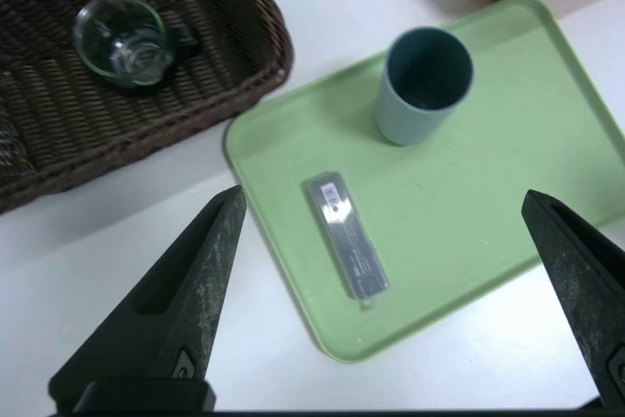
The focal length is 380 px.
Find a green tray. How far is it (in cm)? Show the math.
Position in the image: (531, 137)
Edge pixels: (274, 252), (590, 83)
Size in pixels = √((590 - 274)² + (252 - 83)²) = 358 px
Actual size ≈ 38.7 cm
Depth = focal length × actual size / size in pixels = 380 × 38.7 / 358 = 41.1 cm
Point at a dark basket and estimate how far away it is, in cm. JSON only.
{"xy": [69, 128], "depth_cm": 36.3}
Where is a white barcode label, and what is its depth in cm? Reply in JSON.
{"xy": [332, 198], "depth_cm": 36.3}
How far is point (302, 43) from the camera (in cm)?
40.3
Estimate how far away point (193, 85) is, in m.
0.379
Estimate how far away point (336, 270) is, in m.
0.368
